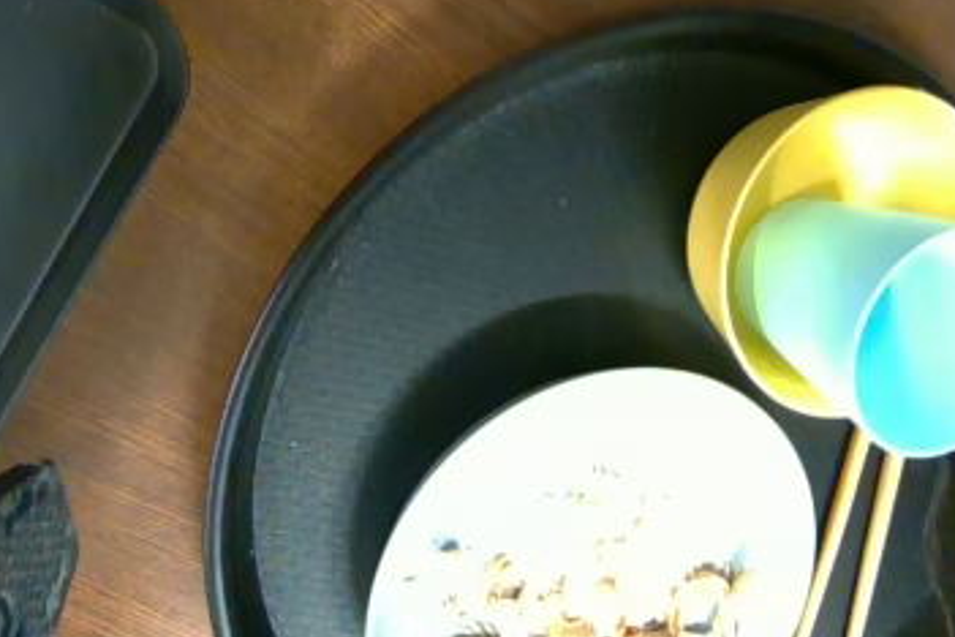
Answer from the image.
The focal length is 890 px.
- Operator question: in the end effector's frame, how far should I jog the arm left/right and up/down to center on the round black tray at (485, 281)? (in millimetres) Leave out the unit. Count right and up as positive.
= (-8, -97)
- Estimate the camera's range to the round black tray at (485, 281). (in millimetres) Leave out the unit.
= 320
